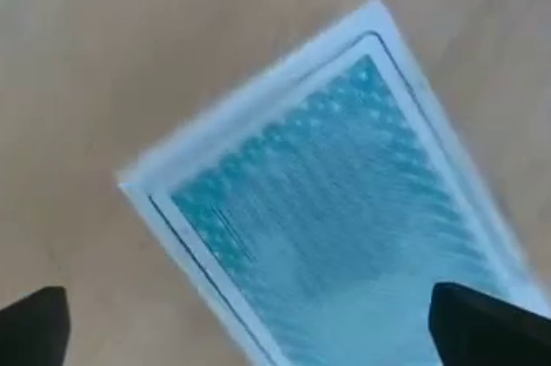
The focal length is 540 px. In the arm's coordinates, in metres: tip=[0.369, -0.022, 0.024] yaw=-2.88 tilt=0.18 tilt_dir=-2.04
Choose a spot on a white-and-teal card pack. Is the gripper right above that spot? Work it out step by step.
White-and-teal card pack: pixel (335, 228)
Where the gripper would land: (229, 272)
Gap right in the image ≈ 0.024 m
Gap up in the image ≈ 0.010 m
Image right, in the arm's axes = (cos(yaw), sin(yaw)) = (cos(-2.88), sin(-2.88)) = (-0.966, -0.259)
Image up, in the arm's axes = (-sin(yaw), cos(yaw)) = (0.259, -0.966)
Move = gap right × image right + gap up × image up = 0.024 × (-0.966, -0.259) + 0.010 × (0.259, -0.966) = (-0.021, -0.016) m
Target = tip + move = (0.369, -0.022) + (-0.021, -0.016) = (0.348, -0.038) m
Distance to move = √((-0.021)² + (-0.016)²) = 0.026 m
Lined up (within 0.02 m)? 0.026 ≥ 0.02, so no
